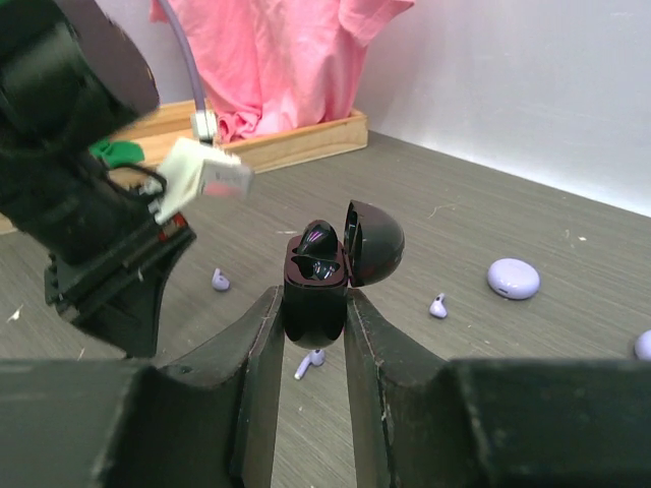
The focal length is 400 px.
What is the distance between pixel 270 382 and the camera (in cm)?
10.3

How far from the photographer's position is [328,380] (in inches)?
12.97

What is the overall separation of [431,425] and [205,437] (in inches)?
1.22

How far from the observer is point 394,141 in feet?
2.30

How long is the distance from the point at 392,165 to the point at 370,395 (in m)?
0.59

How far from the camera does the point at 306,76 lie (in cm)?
58.5

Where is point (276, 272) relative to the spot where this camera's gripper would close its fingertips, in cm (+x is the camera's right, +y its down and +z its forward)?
(-4.5, 0.9, 28.5)

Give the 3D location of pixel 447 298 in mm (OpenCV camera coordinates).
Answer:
(128, 50, 402)

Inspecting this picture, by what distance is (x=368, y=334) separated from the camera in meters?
0.10

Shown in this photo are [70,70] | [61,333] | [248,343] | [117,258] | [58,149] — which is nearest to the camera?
[248,343]

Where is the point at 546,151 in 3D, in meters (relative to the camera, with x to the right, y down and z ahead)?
(0.335, -0.143, 0.586)

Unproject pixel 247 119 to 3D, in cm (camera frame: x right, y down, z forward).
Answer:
(-13.0, -23.1, 71.4)

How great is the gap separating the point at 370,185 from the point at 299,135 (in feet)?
0.45

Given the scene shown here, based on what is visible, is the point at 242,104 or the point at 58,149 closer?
the point at 58,149

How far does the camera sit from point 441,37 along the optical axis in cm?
60.8

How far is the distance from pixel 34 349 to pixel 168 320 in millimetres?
118

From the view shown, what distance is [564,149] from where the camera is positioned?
56.9cm

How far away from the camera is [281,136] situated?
598 mm

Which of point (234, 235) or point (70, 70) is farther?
point (234, 235)

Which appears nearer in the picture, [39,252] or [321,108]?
[39,252]

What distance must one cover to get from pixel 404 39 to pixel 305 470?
639 mm

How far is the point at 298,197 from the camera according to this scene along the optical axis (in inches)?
21.93

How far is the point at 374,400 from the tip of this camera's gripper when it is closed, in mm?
87

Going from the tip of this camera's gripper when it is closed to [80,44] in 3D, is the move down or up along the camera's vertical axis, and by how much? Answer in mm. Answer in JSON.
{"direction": "up", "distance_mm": 109}

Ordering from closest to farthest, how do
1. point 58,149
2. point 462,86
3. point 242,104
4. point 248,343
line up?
point 248,343 → point 58,149 → point 462,86 → point 242,104

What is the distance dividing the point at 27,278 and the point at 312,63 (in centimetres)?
45.2

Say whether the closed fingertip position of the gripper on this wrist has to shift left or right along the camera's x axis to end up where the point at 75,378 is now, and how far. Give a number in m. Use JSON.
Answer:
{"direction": "left", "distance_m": 0.018}
